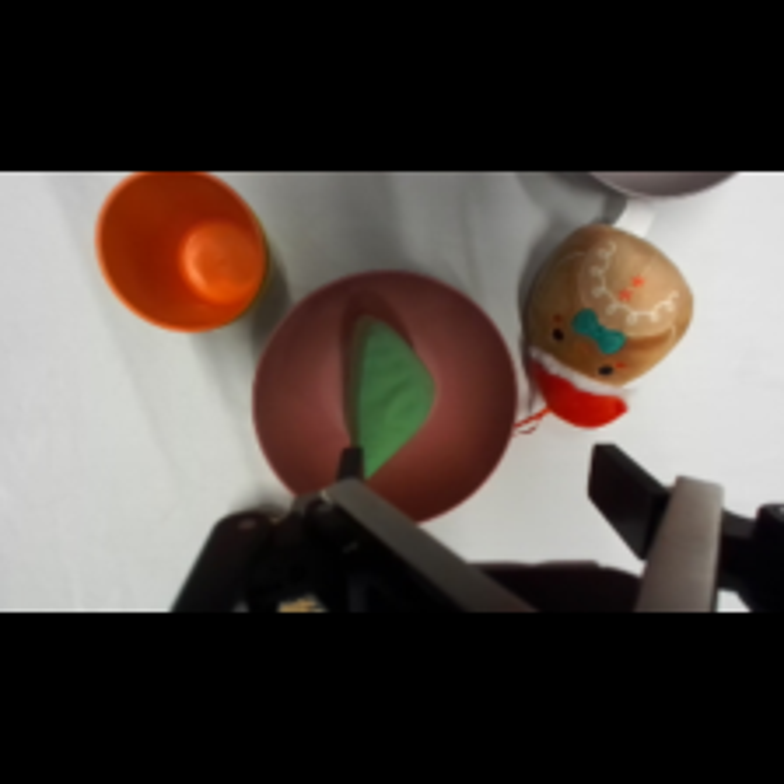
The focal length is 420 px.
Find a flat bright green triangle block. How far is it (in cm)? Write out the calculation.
Pixel: (390, 400)
Endpoints: (390, 327), (390, 456)
Size in the image = 456 − 327 = 129 px
Real size ≈ 9.7 cm
Depth = focal length × real size ÷ size in the image = 420 × 9.7 ÷ 129 = 31.6 cm
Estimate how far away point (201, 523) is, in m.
0.346
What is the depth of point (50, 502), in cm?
33.0
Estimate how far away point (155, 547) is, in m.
0.347
